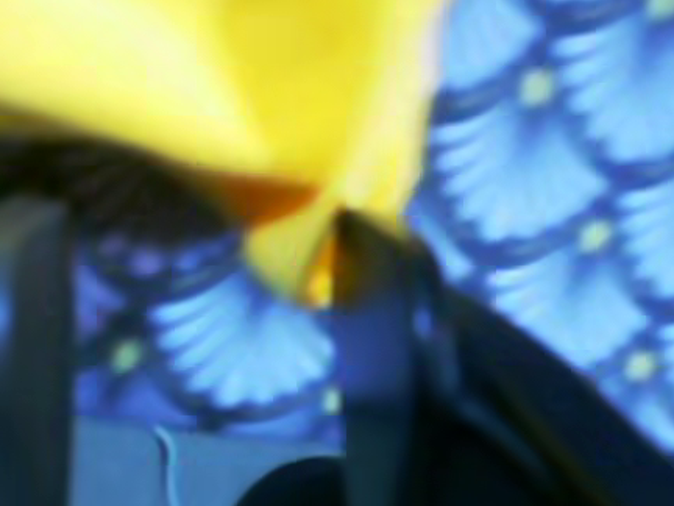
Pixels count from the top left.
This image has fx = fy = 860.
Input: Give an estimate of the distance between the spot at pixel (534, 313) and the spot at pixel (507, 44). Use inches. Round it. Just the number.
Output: 2
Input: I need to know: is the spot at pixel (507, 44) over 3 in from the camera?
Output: yes
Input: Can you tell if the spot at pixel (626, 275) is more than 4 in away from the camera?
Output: yes
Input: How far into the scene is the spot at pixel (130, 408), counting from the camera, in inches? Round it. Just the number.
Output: 5
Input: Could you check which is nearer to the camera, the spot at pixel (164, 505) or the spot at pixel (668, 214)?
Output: spot at pixel (668, 214)
